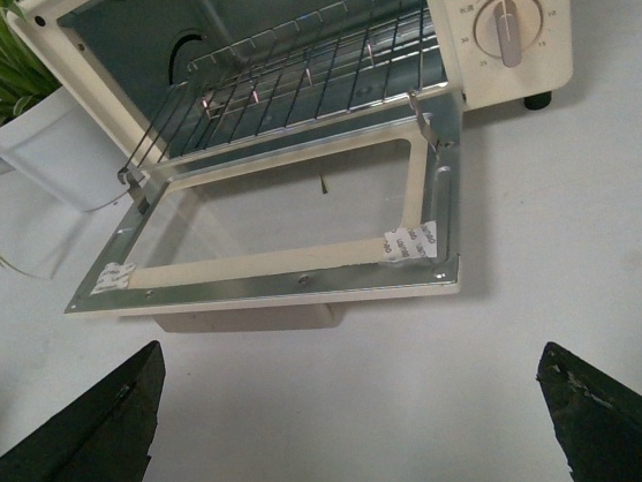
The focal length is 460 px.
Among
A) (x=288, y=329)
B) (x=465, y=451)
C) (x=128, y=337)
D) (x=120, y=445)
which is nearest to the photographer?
(x=120, y=445)

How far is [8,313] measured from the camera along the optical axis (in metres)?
0.458

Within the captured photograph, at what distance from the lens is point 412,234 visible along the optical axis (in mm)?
243

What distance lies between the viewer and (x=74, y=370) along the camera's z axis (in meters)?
0.353

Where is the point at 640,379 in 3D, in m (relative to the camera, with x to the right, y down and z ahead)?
(0.135, 0.059, 0.197)

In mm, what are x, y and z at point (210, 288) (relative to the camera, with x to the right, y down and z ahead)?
(-69, 30, 282)

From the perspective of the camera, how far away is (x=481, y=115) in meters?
0.350

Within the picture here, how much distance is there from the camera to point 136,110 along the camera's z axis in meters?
0.395

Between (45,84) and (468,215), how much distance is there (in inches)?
17.21

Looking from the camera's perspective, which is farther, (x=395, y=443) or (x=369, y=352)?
(x=369, y=352)

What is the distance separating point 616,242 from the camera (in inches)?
9.53

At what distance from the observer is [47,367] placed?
1.217 ft

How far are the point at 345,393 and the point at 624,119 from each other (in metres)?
0.243

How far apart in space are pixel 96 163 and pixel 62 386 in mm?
250

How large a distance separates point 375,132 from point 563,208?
13.0 cm

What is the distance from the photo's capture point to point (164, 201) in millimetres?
396

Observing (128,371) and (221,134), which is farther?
(221,134)

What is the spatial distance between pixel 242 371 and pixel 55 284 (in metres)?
0.286

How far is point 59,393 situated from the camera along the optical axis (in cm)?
34.2

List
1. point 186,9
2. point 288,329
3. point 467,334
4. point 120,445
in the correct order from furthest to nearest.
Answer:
point 186,9 → point 288,329 → point 467,334 → point 120,445

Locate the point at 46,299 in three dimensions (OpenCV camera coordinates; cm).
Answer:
(-27.3, 5.8, 44.3)

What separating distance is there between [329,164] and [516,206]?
160 mm

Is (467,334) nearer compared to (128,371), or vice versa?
(128,371)
